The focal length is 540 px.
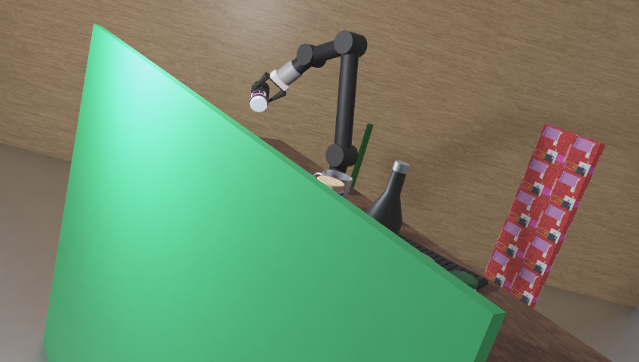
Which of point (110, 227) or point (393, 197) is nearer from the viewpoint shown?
point (393, 197)

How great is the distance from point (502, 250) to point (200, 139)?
2.146 metres

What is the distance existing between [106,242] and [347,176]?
705mm

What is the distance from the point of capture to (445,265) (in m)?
1.422

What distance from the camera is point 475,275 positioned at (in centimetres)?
140.1

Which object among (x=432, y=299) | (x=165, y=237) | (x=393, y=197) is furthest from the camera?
(x=165, y=237)

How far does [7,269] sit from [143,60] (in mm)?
1651

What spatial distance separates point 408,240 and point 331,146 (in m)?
0.452

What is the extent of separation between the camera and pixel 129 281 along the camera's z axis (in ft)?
4.364

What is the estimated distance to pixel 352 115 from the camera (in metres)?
1.789

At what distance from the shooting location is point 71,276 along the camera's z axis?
180.4cm

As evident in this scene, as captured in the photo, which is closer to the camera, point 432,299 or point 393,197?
point 432,299

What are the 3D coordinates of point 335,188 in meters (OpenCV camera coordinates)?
(0.043, 0.019, 1.434)

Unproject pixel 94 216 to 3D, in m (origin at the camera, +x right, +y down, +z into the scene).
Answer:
(-0.670, 0.104, 1.620)

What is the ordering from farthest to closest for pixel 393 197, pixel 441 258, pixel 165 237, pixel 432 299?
pixel 441 258 → pixel 165 237 → pixel 393 197 → pixel 432 299

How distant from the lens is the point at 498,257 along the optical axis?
9.212 ft

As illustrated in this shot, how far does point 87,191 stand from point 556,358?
1387 mm

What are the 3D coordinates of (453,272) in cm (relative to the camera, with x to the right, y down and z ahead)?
(27.4, 18.8, 111.4)

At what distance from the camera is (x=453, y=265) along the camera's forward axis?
4.688 ft

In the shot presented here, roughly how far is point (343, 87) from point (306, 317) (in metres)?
1.151

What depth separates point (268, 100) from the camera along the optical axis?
6.692ft

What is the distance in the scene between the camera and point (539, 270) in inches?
103.13

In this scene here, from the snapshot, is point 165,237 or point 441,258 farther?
point 441,258
